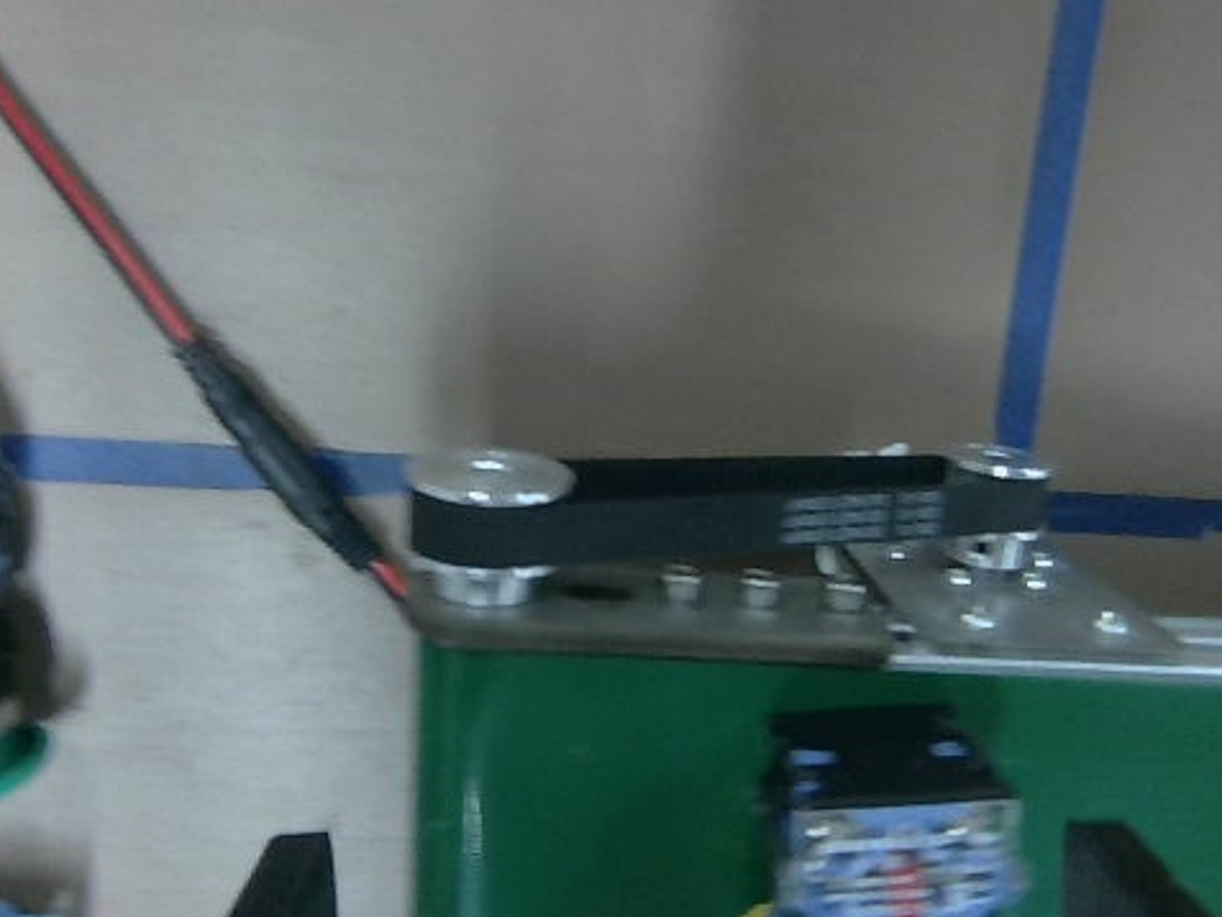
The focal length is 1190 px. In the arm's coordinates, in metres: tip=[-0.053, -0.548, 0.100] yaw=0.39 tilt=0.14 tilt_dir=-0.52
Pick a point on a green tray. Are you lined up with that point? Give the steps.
Green tray: pixel (593, 851)
Going straight down, the gripper lands at: (649, 713)
Gap right in the picture ≈ -0.010 m
Gap up in the picture ≈ -0.025 m
Picture right, in the arm's axes = (cos(yaw), sin(yaw)) = (cos(0.39), sin(0.39)) = (0.925, 0.380)
Picture up, in the arm's axes = (-sin(yaw), cos(yaw)) = (-0.380, 0.925)
Move = gap right × picture right + gap up × picture up = -0.010 × (0.925, 0.380) + (-0.025) × (-0.380, 0.925) = (0.000, -0.027) m
New position = tip + move = (-0.053, -0.548) + (0.000, -0.027) = (-0.053, -0.575) m
Length of the move = √(0.000² + (-0.027)²) = 0.027 m
Lined up (within 0.02 m)? 0.027 ≥ 0.02, so no
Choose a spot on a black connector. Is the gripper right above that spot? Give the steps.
Black connector: pixel (285, 462)
Going straight down, the gripper lands at: (649, 713)
Gap right in the picture ≈ -0.070 m
Gap up in the picture ≈ 0.031 m
Picture right, in the arm's axes = (cos(yaw), sin(yaw)) = (cos(0.39), sin(0.39)) = (0.925, 0.380)
Picture up, in the arm's axes = (-sin(yaw), cos(yaw)) = (-0.380, 0.925)
Move = gap right × picture right + gap up × picture up = -0.070 × (0.925, 0.380) + 0.031 × (-0.380, 0.925) = (-0.077, 0.002) m
New position = tip + move = (-0.053, -0.548) + (-0.077, 0.002) = (-0.130, -0.546) m
Length of the move = √((-0.077)² + 0.002²) = 0.077 m
Lined up (within 0.02 m)? 0.077 ≥ 0.02, so no
